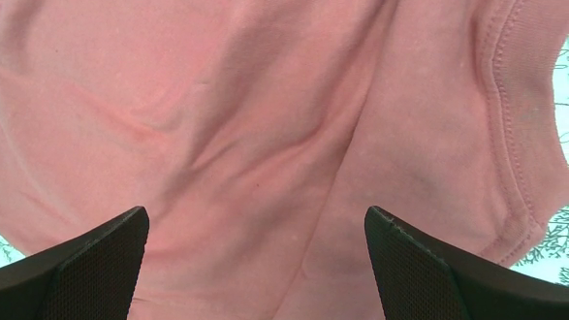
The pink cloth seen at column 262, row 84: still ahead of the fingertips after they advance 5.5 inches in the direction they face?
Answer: nope
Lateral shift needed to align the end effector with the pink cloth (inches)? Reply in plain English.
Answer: Close to 0.1 inches to the right.
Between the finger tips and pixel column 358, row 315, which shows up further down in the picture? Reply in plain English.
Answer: Pixel column 358, row 315 is further down in the picture.
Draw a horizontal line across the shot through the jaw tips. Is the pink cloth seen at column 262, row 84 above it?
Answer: Yep.
